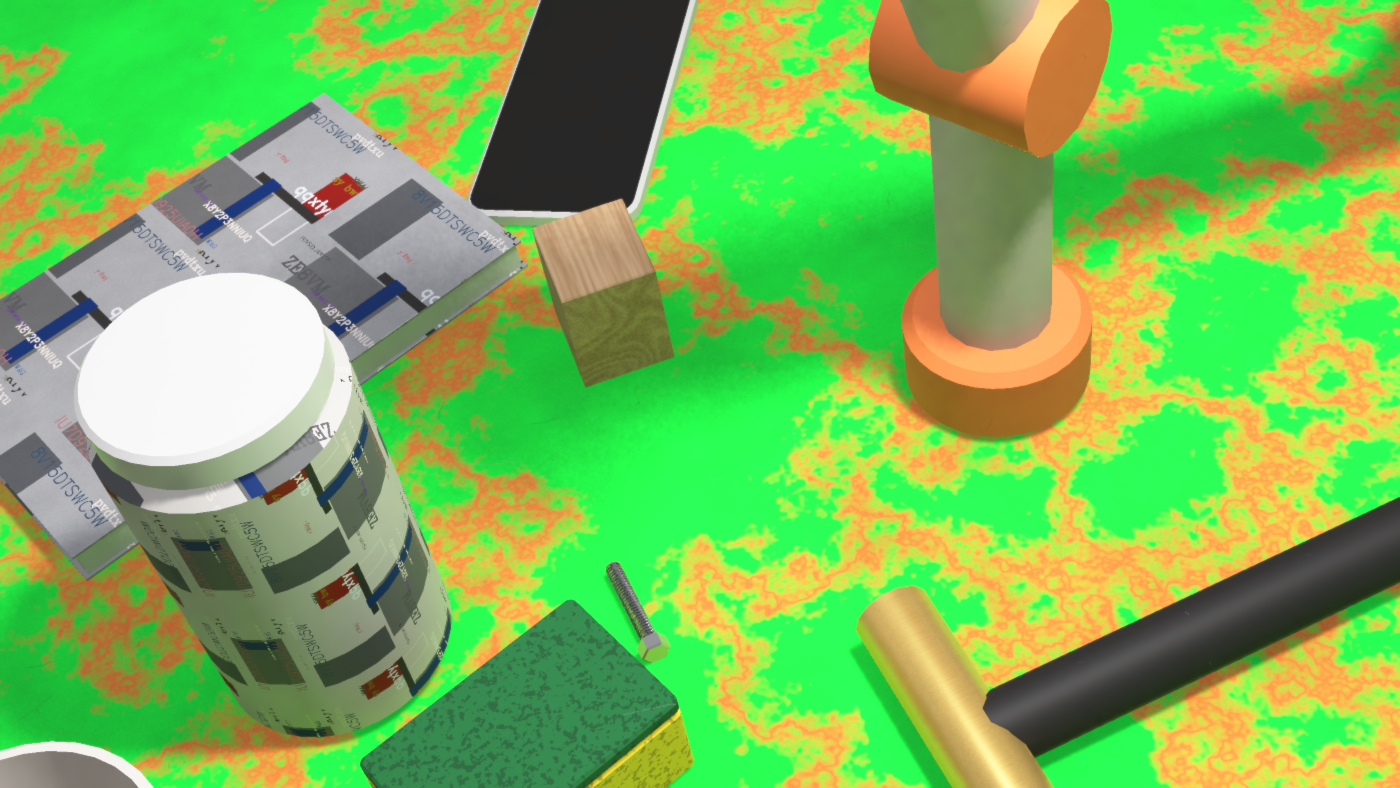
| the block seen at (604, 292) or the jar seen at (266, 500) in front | the jar |
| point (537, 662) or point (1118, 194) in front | point (537, 662) |
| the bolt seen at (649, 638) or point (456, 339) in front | the bolt seen at (649, 638) |
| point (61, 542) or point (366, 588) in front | point (366, 588) |
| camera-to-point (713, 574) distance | 66 centimeters |
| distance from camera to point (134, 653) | 67 centimeters |
